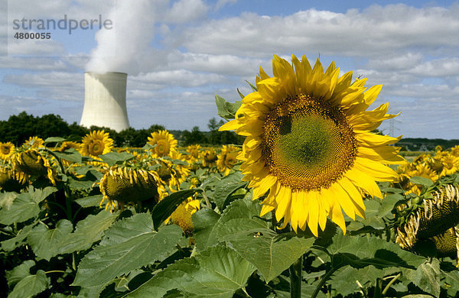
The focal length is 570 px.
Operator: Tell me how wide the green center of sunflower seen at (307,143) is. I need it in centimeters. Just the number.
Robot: 14.6
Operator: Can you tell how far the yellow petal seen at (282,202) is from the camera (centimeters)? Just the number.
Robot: 86.2
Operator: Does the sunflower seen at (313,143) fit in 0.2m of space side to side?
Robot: no
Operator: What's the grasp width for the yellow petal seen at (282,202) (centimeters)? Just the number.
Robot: 2.2
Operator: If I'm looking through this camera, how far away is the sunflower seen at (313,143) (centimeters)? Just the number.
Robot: 88.4
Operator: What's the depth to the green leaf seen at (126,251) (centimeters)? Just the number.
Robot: 95.8
